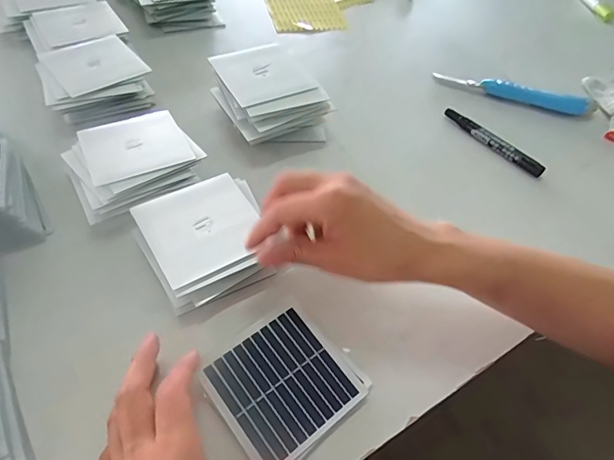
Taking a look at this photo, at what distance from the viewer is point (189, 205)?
363mm

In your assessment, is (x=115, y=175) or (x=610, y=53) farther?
(x=610, y=53)

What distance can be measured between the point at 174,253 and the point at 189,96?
290 mm

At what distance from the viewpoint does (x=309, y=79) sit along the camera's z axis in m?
0.466

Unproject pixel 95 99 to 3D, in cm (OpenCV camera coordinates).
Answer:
(-22.6, -14.0, 45.9)

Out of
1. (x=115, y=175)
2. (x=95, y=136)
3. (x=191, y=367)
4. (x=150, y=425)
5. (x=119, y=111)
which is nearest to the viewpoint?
(x=150, y=425)

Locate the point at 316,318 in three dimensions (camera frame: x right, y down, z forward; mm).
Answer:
(8, 68, 332)

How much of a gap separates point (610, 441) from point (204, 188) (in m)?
1.096

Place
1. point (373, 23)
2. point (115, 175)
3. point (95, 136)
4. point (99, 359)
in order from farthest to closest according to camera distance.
point (373, 23)
point (95, 136)
point (115, 175)
point (99, 359)

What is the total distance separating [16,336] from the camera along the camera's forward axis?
0.312 metres

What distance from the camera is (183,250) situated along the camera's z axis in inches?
13.19

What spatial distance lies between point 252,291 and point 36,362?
6.29 inches

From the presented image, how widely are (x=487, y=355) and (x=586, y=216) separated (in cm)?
22.8

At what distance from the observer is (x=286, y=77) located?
0.465m

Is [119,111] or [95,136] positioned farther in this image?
[119,111]

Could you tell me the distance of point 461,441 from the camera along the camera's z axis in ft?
3.186

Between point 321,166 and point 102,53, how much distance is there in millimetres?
283

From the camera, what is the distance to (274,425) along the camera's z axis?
28.4 cm

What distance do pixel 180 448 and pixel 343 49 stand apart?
1.913 feet

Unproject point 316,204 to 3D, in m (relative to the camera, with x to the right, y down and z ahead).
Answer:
(0.006, -0.016, 0.278)

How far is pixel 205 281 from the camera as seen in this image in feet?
1.080

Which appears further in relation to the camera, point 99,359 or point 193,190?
point 193,190

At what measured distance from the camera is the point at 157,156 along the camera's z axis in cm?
39.6
